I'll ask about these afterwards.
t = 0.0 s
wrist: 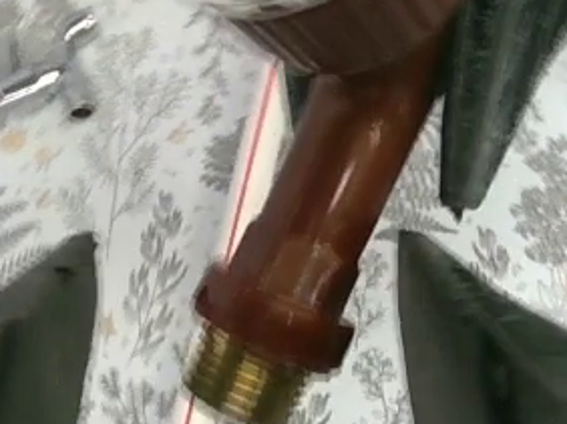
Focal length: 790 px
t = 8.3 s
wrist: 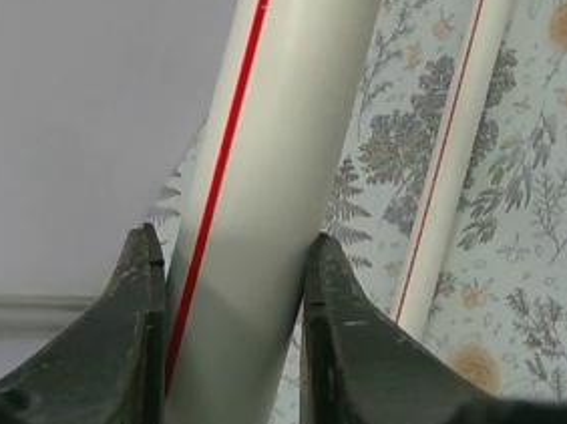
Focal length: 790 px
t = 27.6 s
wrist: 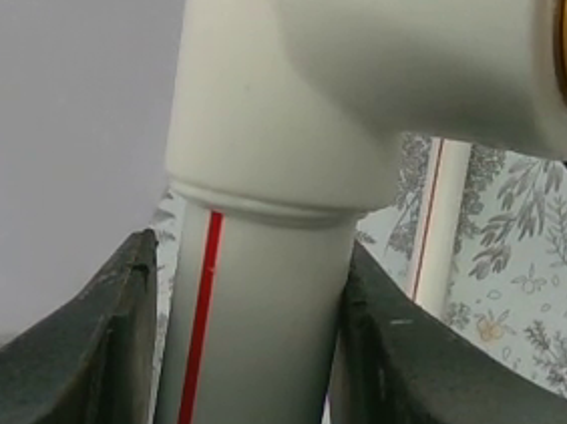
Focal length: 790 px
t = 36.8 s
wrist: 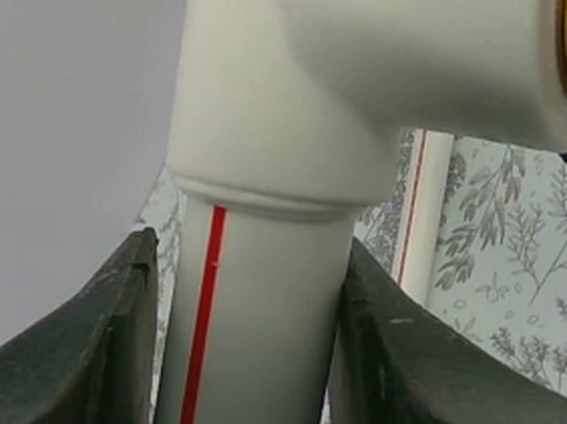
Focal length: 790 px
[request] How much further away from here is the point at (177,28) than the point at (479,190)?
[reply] Around 122 mm
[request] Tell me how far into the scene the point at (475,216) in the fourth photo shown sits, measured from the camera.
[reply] Around 511 mm
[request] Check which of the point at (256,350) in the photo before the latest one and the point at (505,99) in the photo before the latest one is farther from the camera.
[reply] The point at (256,350) in the photo before the latest one
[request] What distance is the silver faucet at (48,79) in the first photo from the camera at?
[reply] Around 530 mm
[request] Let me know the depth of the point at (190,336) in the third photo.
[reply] Around 114 mm
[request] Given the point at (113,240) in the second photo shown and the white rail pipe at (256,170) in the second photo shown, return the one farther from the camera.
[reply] The point at (113,240) in the second photo shown
